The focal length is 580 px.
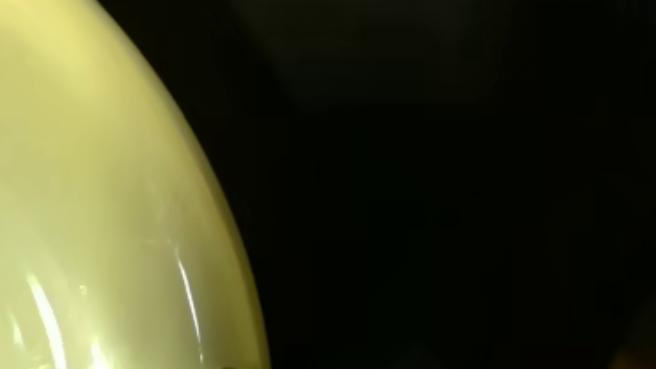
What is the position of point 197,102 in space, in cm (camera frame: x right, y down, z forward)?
(-2.3, -1.4, 9.8)

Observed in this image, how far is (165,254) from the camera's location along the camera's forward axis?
98mm

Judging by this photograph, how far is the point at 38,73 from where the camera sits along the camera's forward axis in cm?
9.4

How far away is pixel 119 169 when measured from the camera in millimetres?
96

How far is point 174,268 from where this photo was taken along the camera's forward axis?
0.322 ft

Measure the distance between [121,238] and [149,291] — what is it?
11 mm

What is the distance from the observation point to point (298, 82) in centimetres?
9.9

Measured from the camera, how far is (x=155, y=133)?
0.096 metres

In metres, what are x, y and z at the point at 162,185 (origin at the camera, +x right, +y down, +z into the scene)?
(-0.029, 0.000, 0.097)

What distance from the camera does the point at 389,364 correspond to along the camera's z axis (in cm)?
10.6

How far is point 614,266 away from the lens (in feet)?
0.348

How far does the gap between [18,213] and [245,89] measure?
0.152 feet

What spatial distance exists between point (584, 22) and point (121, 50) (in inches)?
3.01

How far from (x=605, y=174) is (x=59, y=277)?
0.317ft

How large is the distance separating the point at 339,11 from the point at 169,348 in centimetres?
6.5

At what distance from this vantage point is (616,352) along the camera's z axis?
108mm

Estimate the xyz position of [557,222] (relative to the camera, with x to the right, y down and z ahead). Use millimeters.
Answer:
(39, 7, 105)
